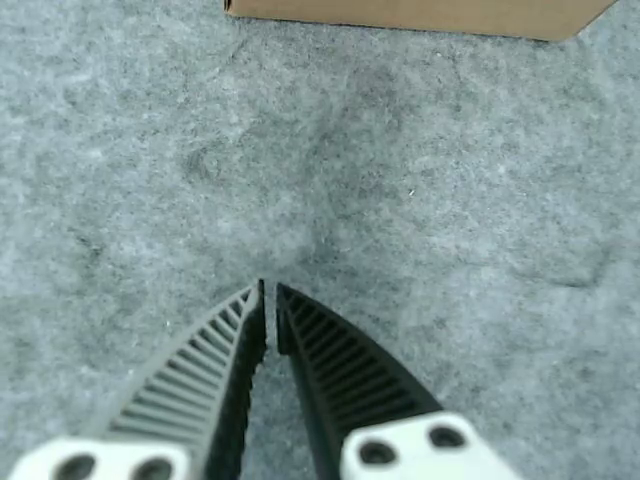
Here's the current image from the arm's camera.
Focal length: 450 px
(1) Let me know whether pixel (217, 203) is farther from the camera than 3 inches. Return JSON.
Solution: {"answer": true}
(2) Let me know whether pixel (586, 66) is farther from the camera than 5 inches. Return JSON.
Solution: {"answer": true}
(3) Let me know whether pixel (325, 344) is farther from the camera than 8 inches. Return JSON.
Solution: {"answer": false}
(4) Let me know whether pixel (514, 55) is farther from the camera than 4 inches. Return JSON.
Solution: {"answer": true}
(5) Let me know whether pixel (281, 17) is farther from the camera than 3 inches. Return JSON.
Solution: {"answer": true}
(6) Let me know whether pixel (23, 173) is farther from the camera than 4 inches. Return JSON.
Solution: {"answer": true}
